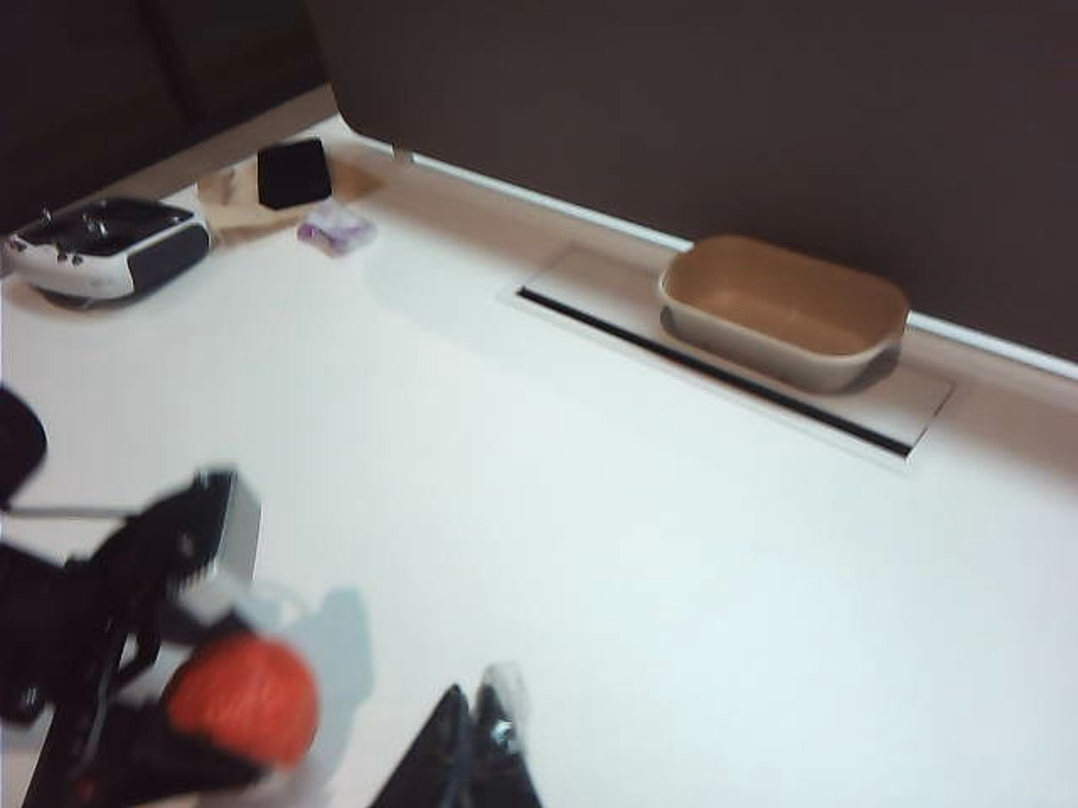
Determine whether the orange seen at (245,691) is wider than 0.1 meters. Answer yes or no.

no

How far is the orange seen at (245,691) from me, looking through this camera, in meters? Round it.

0.36 meters

